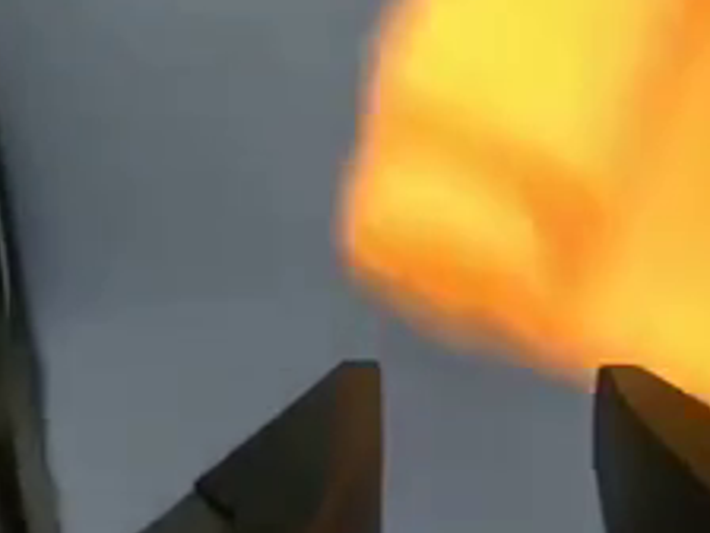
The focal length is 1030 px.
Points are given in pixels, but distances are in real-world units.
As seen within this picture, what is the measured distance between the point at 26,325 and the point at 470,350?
7.8cm

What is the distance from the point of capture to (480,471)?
0.530ft

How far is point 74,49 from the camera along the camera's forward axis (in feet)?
0.62

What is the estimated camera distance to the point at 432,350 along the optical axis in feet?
0.54

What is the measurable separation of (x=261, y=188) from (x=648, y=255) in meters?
0.07

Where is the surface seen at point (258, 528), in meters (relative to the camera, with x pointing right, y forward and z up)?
(-0.006, 0.069, -0.017)

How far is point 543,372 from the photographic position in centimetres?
16.1

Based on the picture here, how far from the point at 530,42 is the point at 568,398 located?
0.192 ft

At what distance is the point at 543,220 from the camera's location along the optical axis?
0.13 m

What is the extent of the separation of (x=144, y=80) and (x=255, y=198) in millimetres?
31

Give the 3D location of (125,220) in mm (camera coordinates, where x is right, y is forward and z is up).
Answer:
(-40, 181, 8)

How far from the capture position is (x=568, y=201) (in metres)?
0.13

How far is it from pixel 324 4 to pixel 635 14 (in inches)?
2.47

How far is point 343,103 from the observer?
0.574ft

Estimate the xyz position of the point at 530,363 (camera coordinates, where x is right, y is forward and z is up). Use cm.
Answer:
(2.8, 16.2, -1.5)

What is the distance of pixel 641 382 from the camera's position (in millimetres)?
100

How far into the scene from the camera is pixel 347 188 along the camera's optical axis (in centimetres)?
17.3
